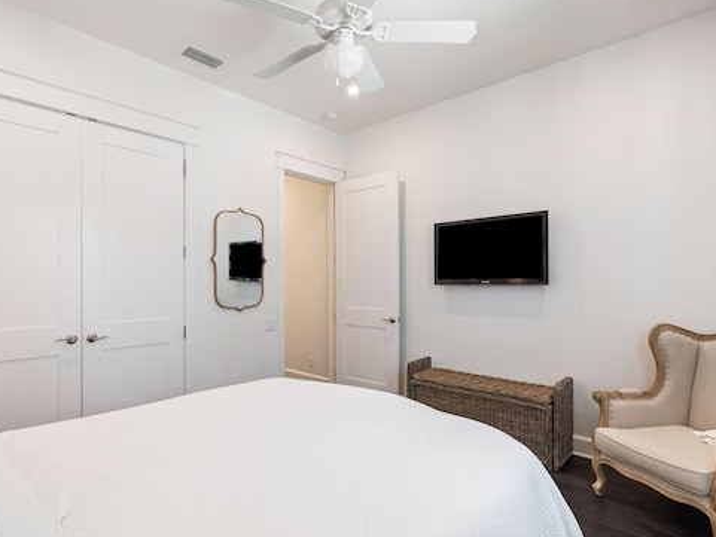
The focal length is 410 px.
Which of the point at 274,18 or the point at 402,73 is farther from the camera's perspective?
the point at 402,73

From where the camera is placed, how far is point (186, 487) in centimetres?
102

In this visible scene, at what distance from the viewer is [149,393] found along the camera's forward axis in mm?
2733

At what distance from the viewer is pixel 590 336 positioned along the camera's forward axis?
3104 mm

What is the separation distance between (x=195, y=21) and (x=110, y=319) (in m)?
1.99

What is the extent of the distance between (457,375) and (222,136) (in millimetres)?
2798

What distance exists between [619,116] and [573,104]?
0.32 meters

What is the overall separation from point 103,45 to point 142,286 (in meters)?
1.64

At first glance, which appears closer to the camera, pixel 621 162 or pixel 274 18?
pixel 274 18

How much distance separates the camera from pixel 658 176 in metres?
2.91

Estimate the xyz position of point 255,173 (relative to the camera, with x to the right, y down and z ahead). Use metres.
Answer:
(-0.93, -0.84, 3.56)

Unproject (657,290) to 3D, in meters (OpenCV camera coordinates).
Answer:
(1.92, 0.16, 2.88)

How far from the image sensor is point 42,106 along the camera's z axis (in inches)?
90.7

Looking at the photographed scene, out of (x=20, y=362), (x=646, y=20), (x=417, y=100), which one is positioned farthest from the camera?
(x=417, y=100)

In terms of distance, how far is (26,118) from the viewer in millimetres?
2237

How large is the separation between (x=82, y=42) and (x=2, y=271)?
155 cm

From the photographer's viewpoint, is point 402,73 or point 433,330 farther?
point 433,330

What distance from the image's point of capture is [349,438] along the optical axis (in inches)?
54.6

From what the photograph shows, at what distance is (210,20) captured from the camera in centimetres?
247

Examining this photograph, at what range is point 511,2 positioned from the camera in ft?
8.20

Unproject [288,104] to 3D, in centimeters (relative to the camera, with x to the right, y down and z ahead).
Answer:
(-65, -147, 368)

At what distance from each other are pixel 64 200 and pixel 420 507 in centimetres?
263

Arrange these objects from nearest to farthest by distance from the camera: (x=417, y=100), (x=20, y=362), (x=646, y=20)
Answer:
1. (x=20, y=362)
2. (x=646, y=20)
3. (x=417, y=100)
